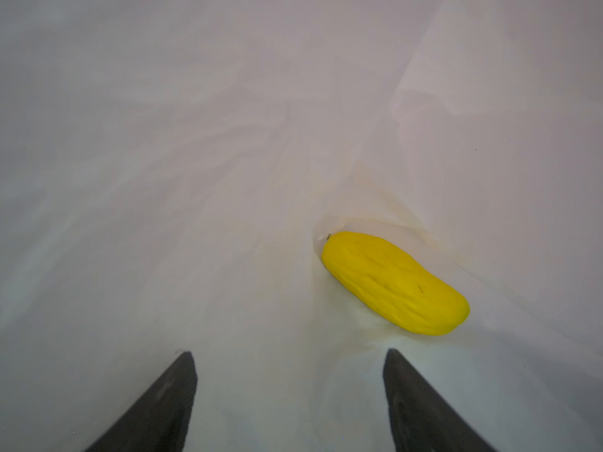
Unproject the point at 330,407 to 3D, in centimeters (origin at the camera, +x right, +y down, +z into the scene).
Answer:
(2.0, 12.0, 18.4)

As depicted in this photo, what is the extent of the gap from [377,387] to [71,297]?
0.25m

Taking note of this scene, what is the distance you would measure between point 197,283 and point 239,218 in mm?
82

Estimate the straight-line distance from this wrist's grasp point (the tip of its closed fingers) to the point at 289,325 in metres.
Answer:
0.12

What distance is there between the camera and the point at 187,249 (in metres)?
0.24

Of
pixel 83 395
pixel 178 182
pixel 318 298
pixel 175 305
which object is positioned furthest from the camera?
pixel 178 182

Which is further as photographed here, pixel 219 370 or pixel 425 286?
pixel 425 286

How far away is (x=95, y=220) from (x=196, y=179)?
11.1 cm

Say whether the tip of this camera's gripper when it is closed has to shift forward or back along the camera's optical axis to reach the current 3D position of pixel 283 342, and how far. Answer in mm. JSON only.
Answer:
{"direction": "forward", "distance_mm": 112}

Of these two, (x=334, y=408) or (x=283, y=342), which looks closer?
(x=334, y=408)

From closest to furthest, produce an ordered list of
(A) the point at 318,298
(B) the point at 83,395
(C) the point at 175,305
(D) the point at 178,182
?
(B) the point at 83,395 → (C) the point at 175,305 → (A) the point at 318,298 → (D) the point at 178,182

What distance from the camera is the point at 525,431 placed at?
0.20 metres

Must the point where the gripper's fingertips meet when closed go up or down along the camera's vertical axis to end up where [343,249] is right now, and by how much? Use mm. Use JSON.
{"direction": "up", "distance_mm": 29}

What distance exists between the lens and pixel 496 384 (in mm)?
220

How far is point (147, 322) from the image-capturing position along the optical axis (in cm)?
19.5

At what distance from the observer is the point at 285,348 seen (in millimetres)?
204

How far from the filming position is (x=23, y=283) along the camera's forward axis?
0.637 feet

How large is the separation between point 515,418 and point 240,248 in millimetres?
258

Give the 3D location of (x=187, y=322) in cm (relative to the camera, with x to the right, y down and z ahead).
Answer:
(-9.2, 7.3, 20.2)

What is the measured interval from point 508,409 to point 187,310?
0.863 feet

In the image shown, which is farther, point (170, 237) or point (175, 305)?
point (170, 237)

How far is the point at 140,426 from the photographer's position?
0.06 metres

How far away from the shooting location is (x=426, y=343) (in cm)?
23.1

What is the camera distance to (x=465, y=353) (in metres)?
0.23

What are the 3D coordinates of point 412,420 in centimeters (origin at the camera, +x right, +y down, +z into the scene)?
(3.2, 5.3, 7.6)

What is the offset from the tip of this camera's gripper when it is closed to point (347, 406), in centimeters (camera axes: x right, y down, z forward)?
(3.9, 7.3, 9.2)

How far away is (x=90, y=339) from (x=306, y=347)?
16.2 centimetres
